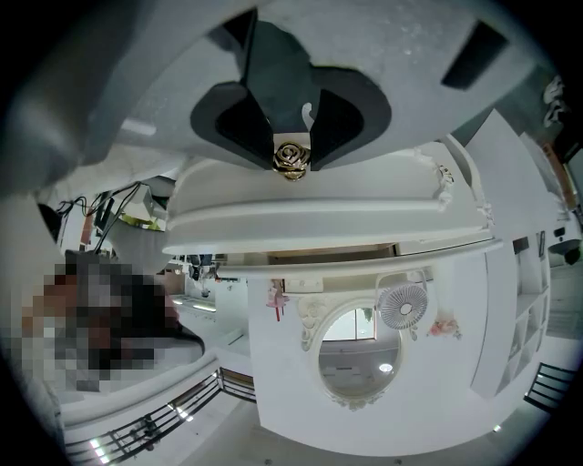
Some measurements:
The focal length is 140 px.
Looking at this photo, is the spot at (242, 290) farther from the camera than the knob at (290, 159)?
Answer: Yes.
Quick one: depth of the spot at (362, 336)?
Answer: Its depth is about 3.33 m.
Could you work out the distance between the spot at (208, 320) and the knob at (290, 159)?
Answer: Just about 5.66 m.
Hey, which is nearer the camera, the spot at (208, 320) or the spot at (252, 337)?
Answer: It's the spot at (252, 337).
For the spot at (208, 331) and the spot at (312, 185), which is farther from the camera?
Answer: The spot at (208, 331), I'd say.
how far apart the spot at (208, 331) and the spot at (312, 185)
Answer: Roughly 5.05 m.
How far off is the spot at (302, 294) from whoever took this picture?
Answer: I'd estimate 0.57 m.
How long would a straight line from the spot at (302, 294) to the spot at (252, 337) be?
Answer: It's about 0.50 m.
